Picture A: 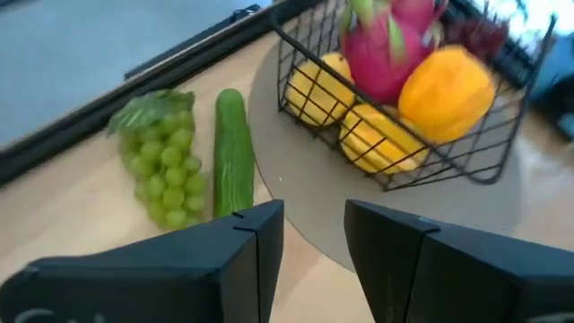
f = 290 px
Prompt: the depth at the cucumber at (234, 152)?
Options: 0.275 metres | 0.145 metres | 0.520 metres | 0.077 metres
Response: 0.275 metres

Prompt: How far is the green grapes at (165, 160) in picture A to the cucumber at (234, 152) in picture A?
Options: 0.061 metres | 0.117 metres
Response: 0.061 metres

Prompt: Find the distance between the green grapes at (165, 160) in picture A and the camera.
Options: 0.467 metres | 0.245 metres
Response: 0.245 metres

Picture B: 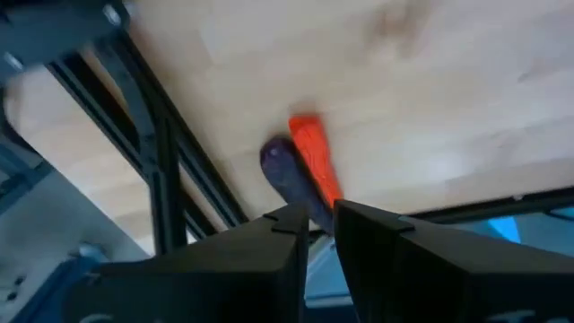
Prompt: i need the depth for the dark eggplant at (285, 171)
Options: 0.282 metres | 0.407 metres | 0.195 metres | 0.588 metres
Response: 0.282 metres

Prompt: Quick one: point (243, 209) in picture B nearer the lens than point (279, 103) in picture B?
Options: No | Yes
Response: No

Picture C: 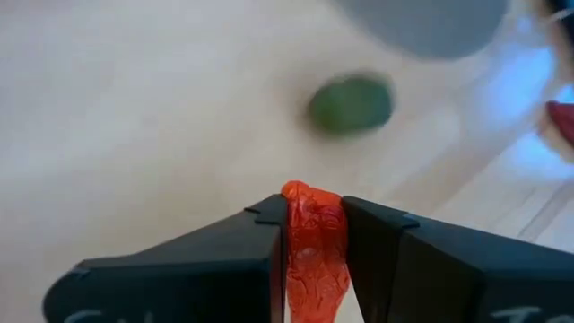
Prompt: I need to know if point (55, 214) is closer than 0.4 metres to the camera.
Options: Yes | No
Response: Yes

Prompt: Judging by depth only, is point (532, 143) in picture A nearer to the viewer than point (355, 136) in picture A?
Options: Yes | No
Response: No

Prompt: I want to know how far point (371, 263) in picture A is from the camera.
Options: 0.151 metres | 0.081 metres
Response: 0.081 metres

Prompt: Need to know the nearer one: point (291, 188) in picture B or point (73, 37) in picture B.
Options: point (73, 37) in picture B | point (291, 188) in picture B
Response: point (73, 37) in picture B

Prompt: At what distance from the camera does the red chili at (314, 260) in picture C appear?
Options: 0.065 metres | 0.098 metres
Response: 0.098 metres

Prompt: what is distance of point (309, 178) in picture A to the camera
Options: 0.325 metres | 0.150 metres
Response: 0.325 metres

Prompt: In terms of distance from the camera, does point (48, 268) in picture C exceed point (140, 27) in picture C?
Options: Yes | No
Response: No

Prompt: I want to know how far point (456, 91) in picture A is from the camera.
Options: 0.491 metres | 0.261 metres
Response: 0.261 metres

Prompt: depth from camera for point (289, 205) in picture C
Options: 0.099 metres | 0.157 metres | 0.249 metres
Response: 0.099 metres

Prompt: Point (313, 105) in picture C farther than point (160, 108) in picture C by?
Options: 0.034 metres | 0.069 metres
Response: 0.034 metres

